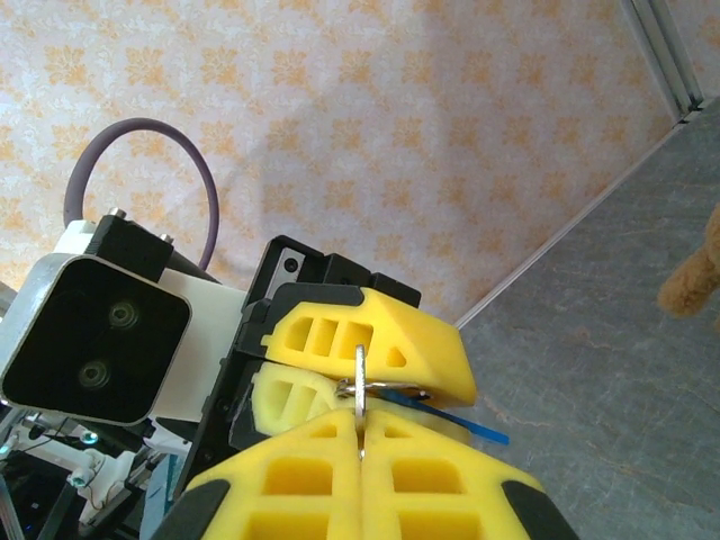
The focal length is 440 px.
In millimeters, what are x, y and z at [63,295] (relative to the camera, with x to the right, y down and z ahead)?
(-81, 8, 117)

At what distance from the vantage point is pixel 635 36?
700 mm

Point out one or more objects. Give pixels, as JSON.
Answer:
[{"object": "narrow blue strip", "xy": [470, 426]}]

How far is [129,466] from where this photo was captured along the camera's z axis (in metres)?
1.207

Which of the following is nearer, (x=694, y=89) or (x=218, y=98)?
(x=218, y=98)

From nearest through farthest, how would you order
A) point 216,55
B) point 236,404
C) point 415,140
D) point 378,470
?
point 378,470 → point 236,404 → point 216,55 → point 415,140

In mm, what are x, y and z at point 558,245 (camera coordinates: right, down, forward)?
(310, -33, 700)

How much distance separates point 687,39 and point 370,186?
21.31 inches

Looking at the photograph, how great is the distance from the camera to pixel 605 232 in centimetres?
65.2

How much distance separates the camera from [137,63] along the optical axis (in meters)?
0.571

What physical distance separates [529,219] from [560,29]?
30.3 cm

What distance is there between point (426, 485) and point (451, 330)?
55 mm

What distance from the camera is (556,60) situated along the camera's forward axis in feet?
2.262

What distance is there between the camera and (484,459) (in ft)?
0.231

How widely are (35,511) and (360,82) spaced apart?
13.300 feet

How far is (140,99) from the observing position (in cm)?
58.6

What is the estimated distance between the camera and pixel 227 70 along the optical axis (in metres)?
0.596
